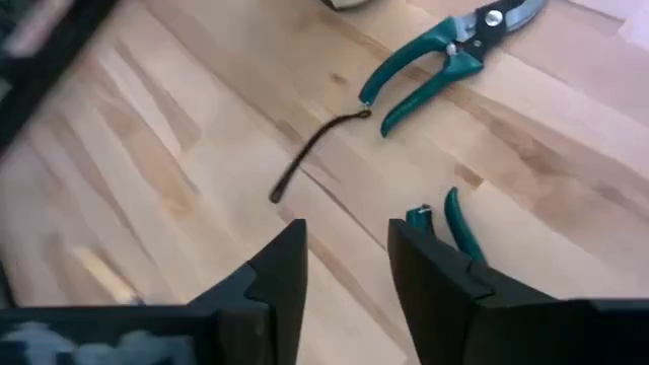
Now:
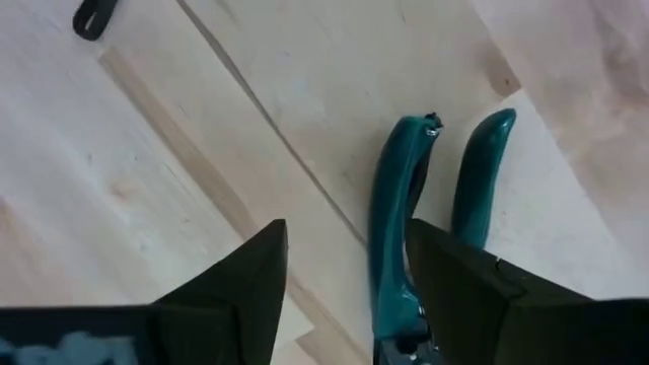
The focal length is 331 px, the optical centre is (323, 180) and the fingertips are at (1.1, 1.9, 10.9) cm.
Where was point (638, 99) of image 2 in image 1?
[550, 172]
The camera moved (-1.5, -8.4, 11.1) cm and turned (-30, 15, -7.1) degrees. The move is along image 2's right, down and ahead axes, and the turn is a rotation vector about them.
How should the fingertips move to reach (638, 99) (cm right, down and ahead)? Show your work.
Same point in image 1: (550, 172)
Lens distortion: small
Corrected for the turn = (550, 172) rotated by (30, -15, 7.1) degrees = (469, 18)
Parallax in x = 469 − 638 = -169 px
Pixels from centre = 469 − 323 = 146 px
Depth = (focal length × move right − pixels from centre × move ahead) ÷ parallax = (331 × (-1.5) − 146 × 11.1) ÷ (-169) = (-496.5 − 1620.6) ÷ (-169) = -2117.1 ÷ (-169) = 12.5 cm
Right of the camera ≈ 12.1 cm
Down from the camera ≈ -3.1 cm
From the fingertips = (right, down, depth) − fingertips = (12.1, -3.1, 12.5) − (1.1, 1.9, 10.9) = (11.0, -5.0, 1.6) cm
Between the fingers? no
